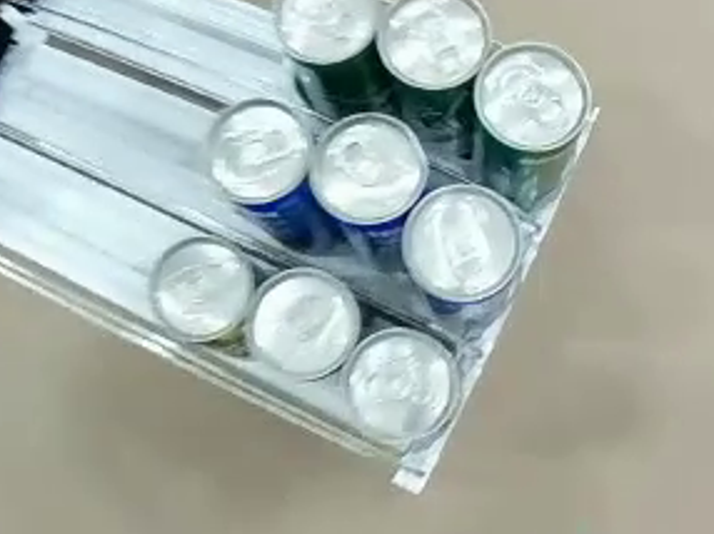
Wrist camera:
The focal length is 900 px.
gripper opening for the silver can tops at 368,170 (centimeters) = 5.2
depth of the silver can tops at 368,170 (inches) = 15.5
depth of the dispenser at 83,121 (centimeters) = 58.2
